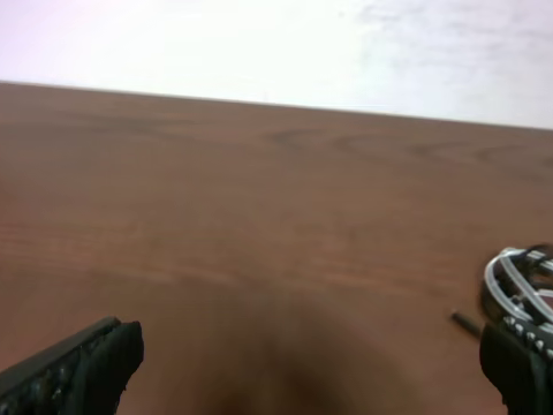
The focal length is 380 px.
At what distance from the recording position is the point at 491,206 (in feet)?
1.385

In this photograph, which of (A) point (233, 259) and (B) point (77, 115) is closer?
(A) point (233, 259)

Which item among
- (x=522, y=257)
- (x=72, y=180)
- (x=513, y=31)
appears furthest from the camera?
(x=513, y=31)

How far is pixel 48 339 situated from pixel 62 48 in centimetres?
45.6

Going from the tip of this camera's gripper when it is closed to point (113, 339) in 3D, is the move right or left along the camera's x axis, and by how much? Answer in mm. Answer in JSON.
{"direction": "left", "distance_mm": 44}

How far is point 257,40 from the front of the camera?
539 mm

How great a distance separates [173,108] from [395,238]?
0.380m

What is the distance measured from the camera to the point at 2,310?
312 mm

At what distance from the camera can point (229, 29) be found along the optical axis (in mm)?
533

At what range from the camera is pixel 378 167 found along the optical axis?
47.5cm

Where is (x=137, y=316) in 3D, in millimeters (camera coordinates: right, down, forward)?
(-109, 86, 308)

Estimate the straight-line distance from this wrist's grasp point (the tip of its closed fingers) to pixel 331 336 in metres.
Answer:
0.215

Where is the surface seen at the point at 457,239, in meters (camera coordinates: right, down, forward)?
(0.193, 0.034, 0.379)

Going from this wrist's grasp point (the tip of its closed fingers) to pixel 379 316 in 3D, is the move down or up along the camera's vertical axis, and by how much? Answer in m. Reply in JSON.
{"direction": "down", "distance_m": 0.058}

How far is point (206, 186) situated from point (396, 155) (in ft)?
0.837

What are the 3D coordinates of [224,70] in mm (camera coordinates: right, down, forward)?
(-77, -205, 571)

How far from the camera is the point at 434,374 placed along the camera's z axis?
0.271 m

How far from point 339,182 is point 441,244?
0.140 metres

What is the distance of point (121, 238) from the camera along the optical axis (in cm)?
37.2

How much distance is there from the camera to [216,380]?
10.62 inches

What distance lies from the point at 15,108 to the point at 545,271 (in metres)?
0.689

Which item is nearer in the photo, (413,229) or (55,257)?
(55,257)

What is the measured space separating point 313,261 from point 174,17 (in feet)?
1.312

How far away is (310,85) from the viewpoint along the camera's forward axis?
1.878ft

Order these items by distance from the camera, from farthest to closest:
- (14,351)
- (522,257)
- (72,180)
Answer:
(72,180) > (522,257) > (14,351)

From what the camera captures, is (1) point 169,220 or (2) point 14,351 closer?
(2) point 14,351

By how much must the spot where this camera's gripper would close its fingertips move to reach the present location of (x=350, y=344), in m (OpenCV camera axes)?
(0.050, 0.074, 0.196)
